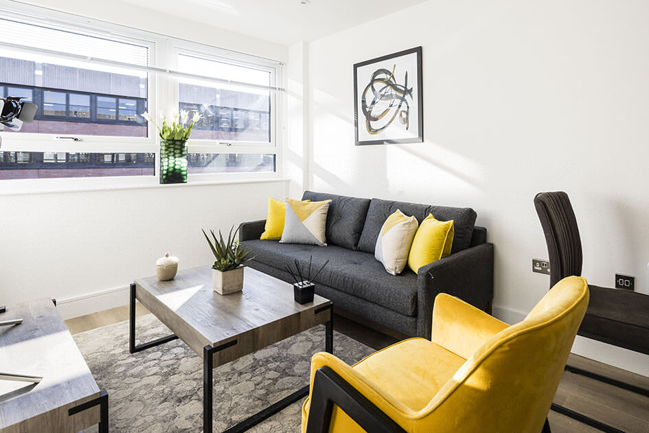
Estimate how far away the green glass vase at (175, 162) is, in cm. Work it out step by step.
Endpoints: (173, 139), (173, 183)
True size ~ 39.6 cm
Size in the image = 183 - 139 = 44 px
Focal length ~ 390 px
Depth = focal length * true size / size in the image = 390 * 39.6 / 44 = 351.0 cm
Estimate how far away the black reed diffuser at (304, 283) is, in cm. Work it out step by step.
Endpoints: (310, 254), (310, 302)
True size ~ 25.1 cm
Size in the image = 302 - 254 = 48 px
Depth = focal length * true size / size in the image = 390 * 25.1 / 48 = 203.9 cm
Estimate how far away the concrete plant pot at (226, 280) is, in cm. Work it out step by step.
Endpoints: (212, 280), (243, 280)
True size ~ 17.8 cm
Size in the image = 243 - 212 = 31 px
Depth = focal length * true size / size in the image = 390 * 17.8 / 31 = 223.9 cm
